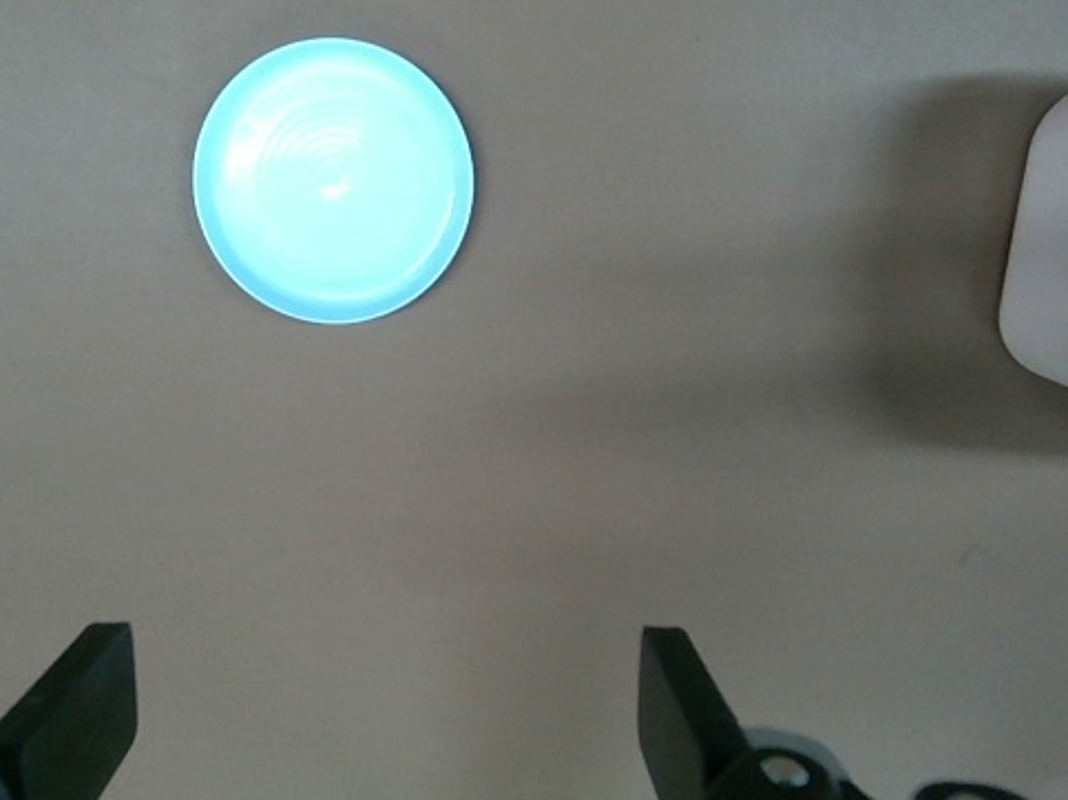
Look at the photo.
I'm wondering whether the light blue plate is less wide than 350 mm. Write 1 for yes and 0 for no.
1
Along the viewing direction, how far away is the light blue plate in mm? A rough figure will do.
Along the camera's viewing axis, the light blue plate is 577 mm out.
